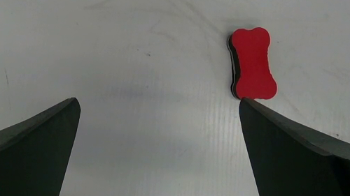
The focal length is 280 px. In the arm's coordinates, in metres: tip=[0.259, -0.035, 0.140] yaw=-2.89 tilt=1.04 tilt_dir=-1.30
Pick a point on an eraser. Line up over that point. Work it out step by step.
Eraser: at (252, 62)
Where the gripper would land: (164, 108)
Gap right in the image ≈ 0.086 m
Gap up in the image ≈ 0.043 m
Image right, in the arm's axes = (cos(yaw), sin(yaw)) = (cos(-2.89), sin(-2.89)) = (-0.969, -0.249)
Image up, in the arm's axes = (-sin(yaw), cos(yaw)) = (0.249, -0.969)
Move = gap right · image right + gap up · image up = 0.086 · (-0.969, -0.249) + 0.043 · (0.249, -0.969) = (-0.073, -0.063) m
Goal = tip + move = (0.259, -0.035) + (-0.073, -0.063) = (0.186, -0.098) m
Length of the move = √((-0.073)² + (-0.063)²) = 0.096 m
Lined up before moving (within 0.02 m)? 0.096 ≥ 0.02, so no
